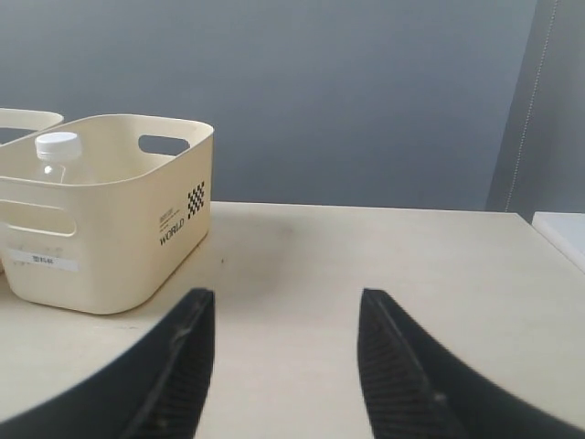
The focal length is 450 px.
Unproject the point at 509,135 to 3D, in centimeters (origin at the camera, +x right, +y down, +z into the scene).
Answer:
(44.9, -13.2, 93.3)

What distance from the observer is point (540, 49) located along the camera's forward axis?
0.84 meters

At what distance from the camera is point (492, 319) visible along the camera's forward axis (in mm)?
460

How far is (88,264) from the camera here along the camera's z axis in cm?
41.4

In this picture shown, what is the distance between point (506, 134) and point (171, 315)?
0.97 meters

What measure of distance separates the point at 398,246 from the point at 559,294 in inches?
7.31

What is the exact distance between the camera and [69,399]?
0.223 feet

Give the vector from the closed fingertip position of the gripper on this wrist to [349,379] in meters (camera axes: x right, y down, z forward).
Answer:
(0.050, 0.118, 0.260)

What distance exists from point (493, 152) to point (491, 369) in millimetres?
662

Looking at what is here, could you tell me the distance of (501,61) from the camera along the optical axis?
88.2 cm

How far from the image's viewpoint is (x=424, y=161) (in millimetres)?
970

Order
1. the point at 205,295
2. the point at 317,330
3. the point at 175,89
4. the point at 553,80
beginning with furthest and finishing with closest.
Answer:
1. the point at 175,89
2. the point at 553,80
3. the point at 317,330
4. the point at 205,295

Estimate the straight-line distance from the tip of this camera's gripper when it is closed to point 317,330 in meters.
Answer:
0.33

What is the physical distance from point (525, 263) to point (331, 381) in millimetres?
326

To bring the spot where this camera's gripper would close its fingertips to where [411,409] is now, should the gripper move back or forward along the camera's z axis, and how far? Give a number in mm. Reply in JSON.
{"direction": "back", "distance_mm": 42}

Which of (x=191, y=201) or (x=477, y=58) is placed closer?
(x=191, y=201)

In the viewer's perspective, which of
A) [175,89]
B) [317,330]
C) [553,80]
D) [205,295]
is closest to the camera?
[205,295]

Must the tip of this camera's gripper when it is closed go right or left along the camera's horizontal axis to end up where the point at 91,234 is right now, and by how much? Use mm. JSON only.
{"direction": "left", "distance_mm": 175}

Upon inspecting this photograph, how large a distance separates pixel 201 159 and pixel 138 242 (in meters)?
0.13

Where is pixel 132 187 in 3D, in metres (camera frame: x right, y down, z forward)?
(-0.140, -0.012, 0.398)

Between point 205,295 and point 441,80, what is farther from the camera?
point 441,80

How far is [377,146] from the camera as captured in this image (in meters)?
0.96

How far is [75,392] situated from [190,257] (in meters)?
0.49

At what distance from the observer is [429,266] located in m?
0.55

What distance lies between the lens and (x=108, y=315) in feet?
1.47

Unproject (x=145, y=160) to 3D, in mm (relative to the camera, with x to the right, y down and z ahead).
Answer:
(-201, -55, 625)

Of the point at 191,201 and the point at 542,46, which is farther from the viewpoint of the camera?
the point at 542,46
